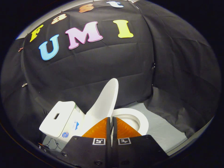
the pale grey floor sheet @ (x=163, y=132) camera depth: 20.1 inches.
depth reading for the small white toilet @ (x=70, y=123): 13.2 inches.
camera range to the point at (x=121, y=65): 29.4 inches.
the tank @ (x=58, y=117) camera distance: 12.8 inches.
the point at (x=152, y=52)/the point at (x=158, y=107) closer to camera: The point at (x=152, y=52).
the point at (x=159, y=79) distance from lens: 33.0 inches.
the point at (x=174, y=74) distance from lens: 23.6 inches.
